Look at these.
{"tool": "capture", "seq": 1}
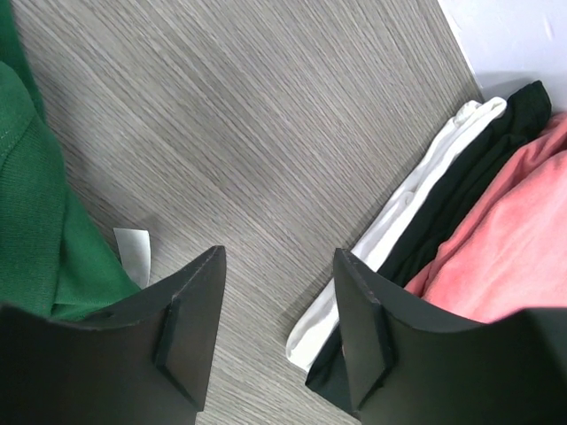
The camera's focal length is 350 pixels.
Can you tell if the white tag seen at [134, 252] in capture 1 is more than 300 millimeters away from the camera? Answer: no
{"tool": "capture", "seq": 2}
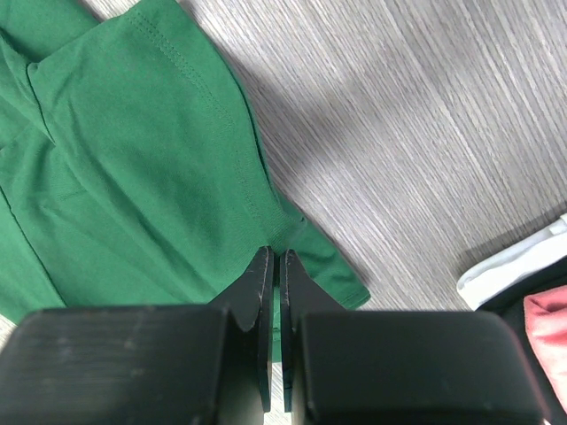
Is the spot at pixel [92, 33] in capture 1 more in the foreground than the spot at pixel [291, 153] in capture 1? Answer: yes
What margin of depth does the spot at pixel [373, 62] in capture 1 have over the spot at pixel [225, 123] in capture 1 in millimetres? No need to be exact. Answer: 31
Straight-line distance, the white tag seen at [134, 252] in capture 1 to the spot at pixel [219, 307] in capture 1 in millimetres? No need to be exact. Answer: 79
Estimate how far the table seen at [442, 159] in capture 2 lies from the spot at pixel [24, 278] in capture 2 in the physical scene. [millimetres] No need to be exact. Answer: 331
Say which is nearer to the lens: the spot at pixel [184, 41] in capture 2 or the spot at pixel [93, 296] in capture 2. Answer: spot at pixel [184, 41] in capture 2
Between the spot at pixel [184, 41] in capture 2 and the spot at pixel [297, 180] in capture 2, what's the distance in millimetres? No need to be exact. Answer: 106
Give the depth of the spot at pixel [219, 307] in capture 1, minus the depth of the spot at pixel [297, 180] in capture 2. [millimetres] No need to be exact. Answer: -100
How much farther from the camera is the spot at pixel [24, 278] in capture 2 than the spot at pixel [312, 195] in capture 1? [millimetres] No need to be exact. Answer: 55
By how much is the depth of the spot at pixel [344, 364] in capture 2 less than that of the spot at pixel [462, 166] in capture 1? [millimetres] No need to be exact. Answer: 202
